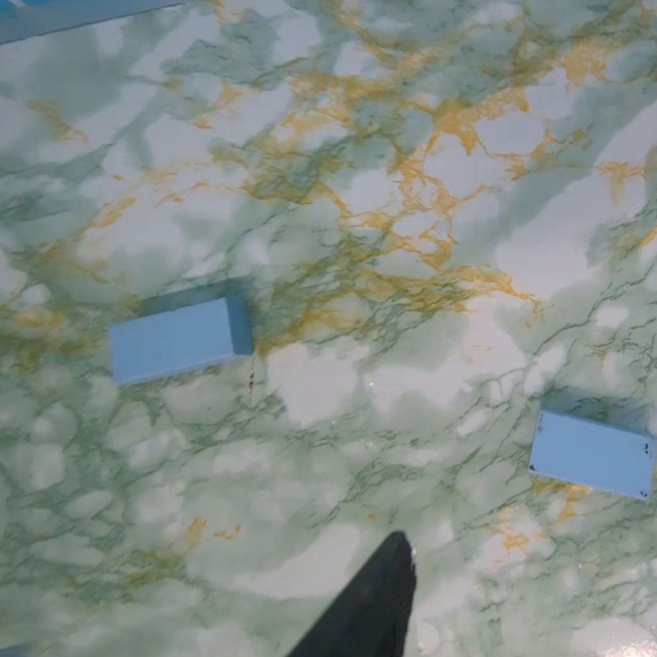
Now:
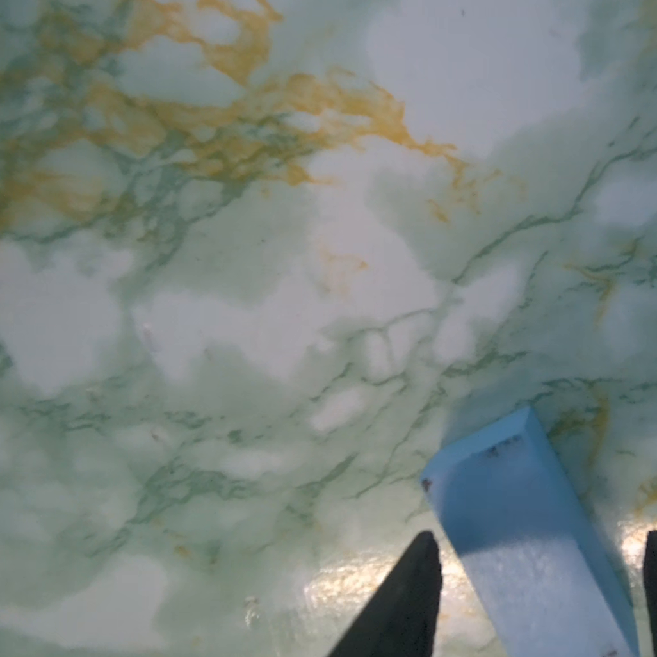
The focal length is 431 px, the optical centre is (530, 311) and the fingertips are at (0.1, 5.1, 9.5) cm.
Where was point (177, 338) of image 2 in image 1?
[387, 389]
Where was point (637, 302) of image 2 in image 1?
[617, 360]
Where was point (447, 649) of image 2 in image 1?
[528, 562]
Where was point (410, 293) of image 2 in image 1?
[512, 360]
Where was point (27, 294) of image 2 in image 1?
[303, 371]
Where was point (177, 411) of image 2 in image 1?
[382, 430]
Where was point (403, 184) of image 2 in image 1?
[510, 311]
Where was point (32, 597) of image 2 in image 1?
[263, 563]
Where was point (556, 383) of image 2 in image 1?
[583, 401]
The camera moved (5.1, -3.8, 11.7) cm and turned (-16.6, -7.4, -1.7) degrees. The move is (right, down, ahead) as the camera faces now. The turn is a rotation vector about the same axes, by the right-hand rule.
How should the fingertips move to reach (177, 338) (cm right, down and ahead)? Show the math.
In image 1: (387, 389)
Lens distortion: small
With the camera's turn undone = (387, 389) rotated by (16.6, 7.4, 1.7) degrees = (448, 259)
Disparity in x = 448 - 177 = 271 px
Pixels from centre = 448 - 530 = -82 px
Depth = (focal length × move right - pixels from centre × move ahead) / disparity = (431 × 5.1 - (-82) × 11.7) / 271 = (2198.1 - (-959.4)) / 271 = 3157.5 / 271 = 11.7 cm
Right of the camera = (x - centre x) × depth / focal length = (177 - 530) × 11.7 / 431 = -9.6 cm
Down from the camera = (y - centre y) × depth / focal length = (338 - 311) × 11.7 / 431 = 0.7 cm
Offset = (right, down, depth) - fingertips = (-9.6, 0.7, 11.7) - (0.1, 5.1, 9.5) = (-9.7, -4.4, 2.2) cm
Between the fingers? no
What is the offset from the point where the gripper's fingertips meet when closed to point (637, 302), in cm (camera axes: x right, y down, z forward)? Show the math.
In image 1: (617, 360)
Lens distortion: small, but non-square pixels can throw off triangulation
Depth ≈ 10.4 cm
Right of the camera = (x - centre x) × depth / focal length = (637 - 530) × 10.4 / 431 = 2.6 cm
Down from the camera = (y - centre y) × depth / focal length = (302 - 311) × 10.4 / 431 = -0.2 cm
Offset = (right, down, depth) - fingertips = (2.6, -0.2, 10.4) - (0.1, 5.1, 9.5) = (2.5, -5.3, 0.9) cm
Between the fingers? no
